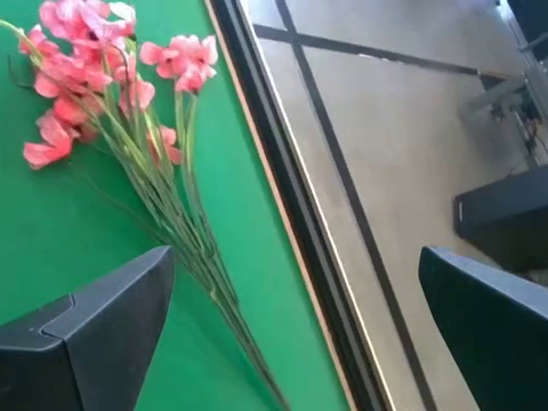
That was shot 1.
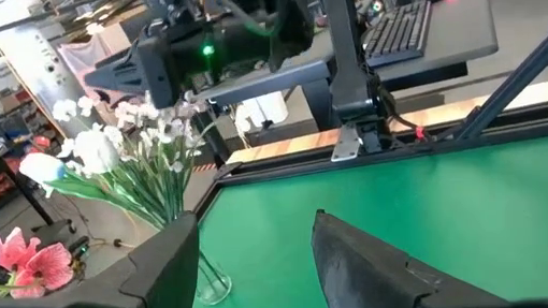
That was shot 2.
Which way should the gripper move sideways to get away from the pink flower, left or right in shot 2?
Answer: Right.
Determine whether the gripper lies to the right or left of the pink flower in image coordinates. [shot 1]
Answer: Right.
